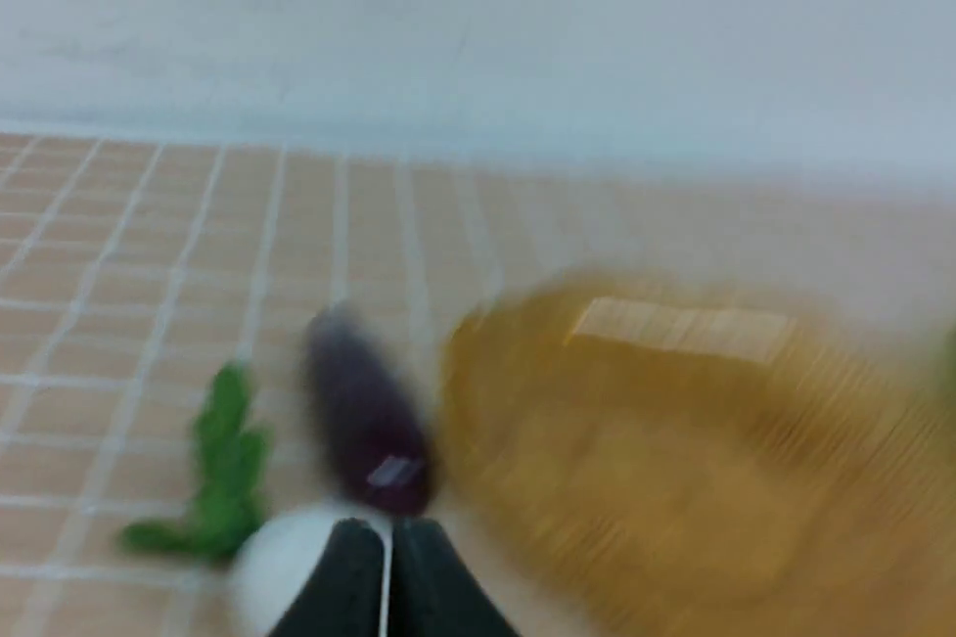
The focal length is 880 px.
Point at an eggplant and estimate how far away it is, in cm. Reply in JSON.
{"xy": [366, 422], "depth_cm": 35.6}
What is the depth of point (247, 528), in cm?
33.4
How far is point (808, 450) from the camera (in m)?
0.42
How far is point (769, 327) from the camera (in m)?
0.47
